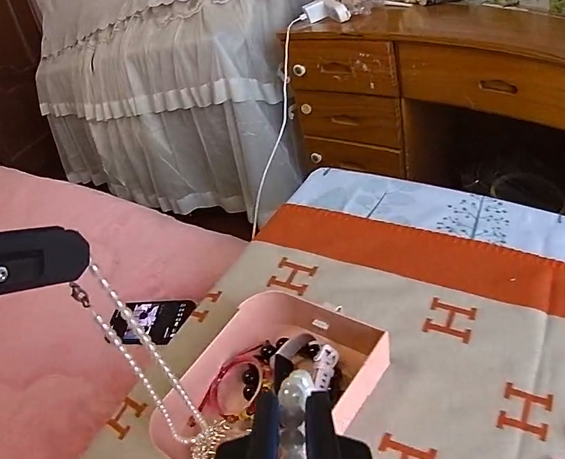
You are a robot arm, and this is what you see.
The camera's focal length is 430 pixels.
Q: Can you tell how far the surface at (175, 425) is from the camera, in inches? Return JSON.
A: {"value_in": 13.0}
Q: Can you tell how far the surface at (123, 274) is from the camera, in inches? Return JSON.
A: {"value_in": 29.9}
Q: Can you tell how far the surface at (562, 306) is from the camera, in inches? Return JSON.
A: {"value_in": 13.6}
